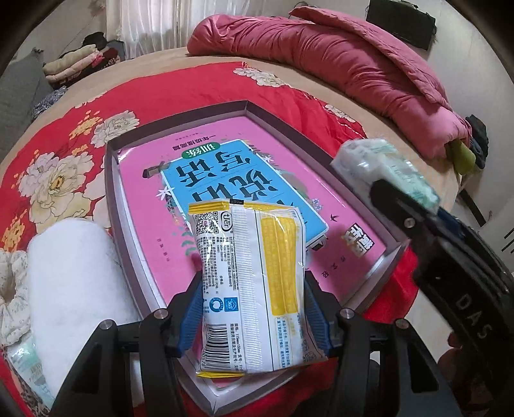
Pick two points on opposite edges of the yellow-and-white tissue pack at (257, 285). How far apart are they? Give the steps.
Physical size ≈ 5.6 cm
Edges: (202, 289), (303, 283)
Size in the image = √((303 − 202)² + (289 − 283)²) = 101 px
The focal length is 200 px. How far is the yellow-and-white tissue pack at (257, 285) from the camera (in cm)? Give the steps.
Distance from the camera = focal length × physical size ÷ size in the image = 200 × 5.6 ÷ 101 = 11.1 cm
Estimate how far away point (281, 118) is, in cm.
29.9
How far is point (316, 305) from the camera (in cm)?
8.5
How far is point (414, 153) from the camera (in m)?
0.340
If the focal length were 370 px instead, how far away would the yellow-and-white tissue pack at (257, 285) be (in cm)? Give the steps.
Distance from the camera = focal length × physical size ÷ size in the image = 370 × 5.6 ÷ 101 = 20.5 cm
